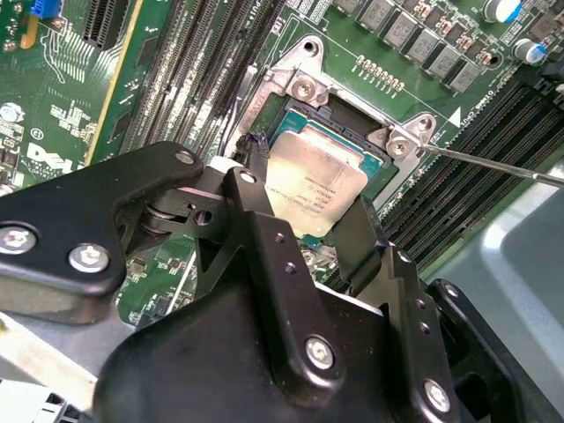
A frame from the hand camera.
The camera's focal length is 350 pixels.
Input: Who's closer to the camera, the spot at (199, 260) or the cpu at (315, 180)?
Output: the spot at (199, 260)
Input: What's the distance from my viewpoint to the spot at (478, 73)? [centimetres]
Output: It's about 12.6 centimetres away.
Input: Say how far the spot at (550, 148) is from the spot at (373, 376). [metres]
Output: Just about 0.134 metres.
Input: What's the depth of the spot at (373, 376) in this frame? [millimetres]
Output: Roughly 74 millimetres from the viewpoint.
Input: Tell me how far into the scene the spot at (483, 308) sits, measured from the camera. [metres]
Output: About 0.156 metres from the camera.
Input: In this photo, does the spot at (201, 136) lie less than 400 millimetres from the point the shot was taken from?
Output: Yes
